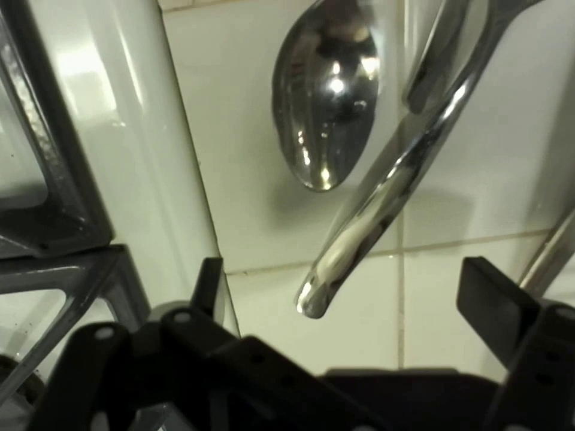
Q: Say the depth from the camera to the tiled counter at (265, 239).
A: 19.4 centimetres
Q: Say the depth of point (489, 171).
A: 18.1 centimetres
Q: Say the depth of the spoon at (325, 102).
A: 14.0 centimetres
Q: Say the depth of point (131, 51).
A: 15.3 centimetres
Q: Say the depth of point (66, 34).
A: 15.1 centimetres
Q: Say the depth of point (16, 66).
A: 15.3 centimetres
